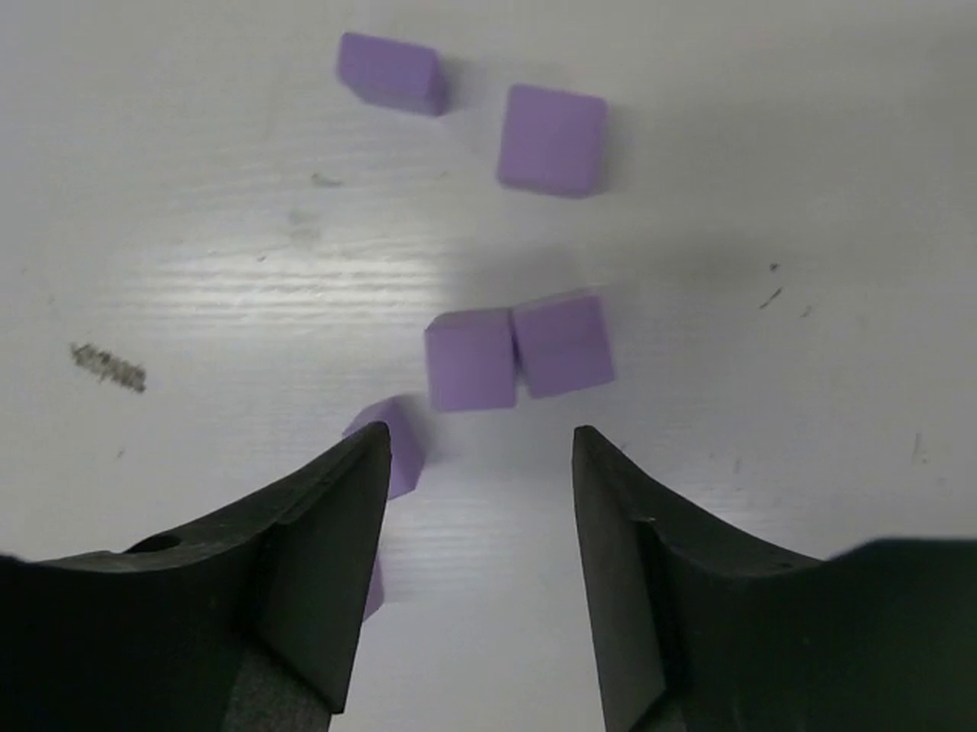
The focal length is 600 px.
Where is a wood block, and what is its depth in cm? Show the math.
Position in the image: (472, 362)
Edge pixels: (428, 364), (514, 357)
Span in the image = √((514 − 428)² + (364 − 357)²) = 86 px
Real span ≈ 2.9 cm
Depth = focal length × real span / span in the image = 600 × 2.9 / 86 = 20.2 cm
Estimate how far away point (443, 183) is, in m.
0.218
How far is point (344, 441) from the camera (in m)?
0.128
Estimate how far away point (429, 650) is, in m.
0.258
